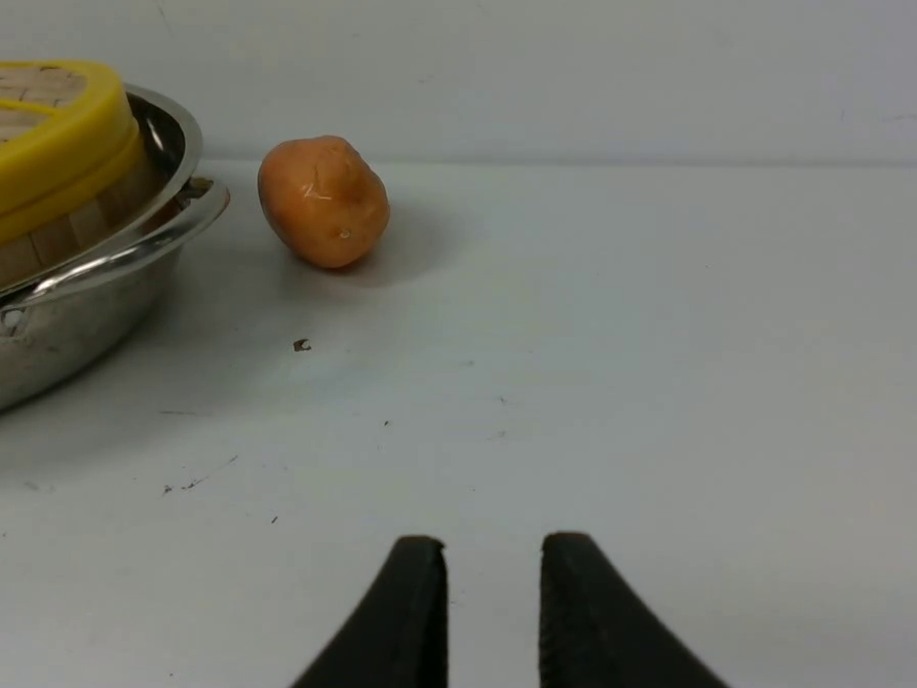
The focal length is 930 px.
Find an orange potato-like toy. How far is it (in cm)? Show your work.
Position in the image: (326, 207)
Edges: (276, 146), (368, 252)
Size in the image = sqrt((368 - 276)**2 + (252 - 146)**2) = 140 px
True size ~ 7.1 cm
Depth = focal length * true size / size in the image = 930 * 7.1 / 140 = 47.2 cm
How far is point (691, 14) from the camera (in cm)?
51.1
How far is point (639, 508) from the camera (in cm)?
33.5
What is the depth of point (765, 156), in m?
0.553
